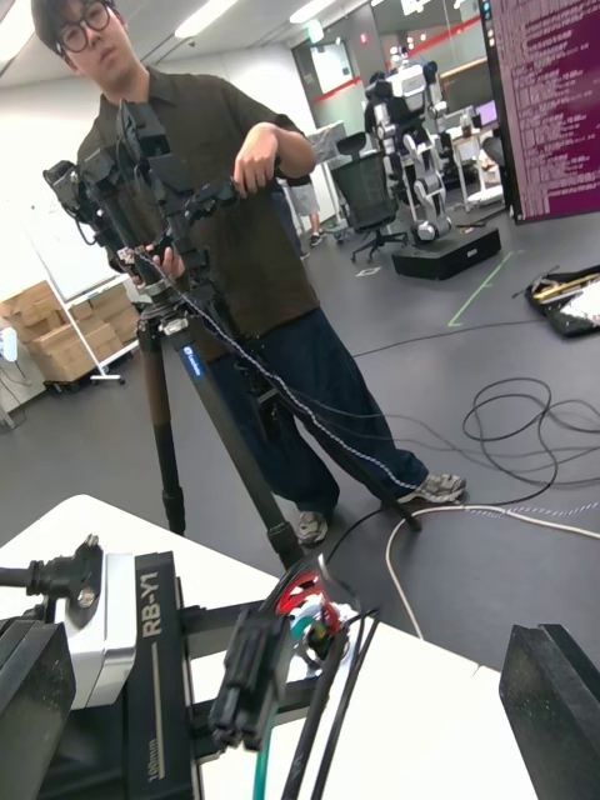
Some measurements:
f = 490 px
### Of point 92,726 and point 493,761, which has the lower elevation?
point 493,761

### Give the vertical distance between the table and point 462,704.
roughly 0.000 m

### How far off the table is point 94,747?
roughly 0.272 m

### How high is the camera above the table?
roughly 0.427 m

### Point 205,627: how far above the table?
roughly 0.263 m

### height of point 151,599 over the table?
roughly 0.282 m

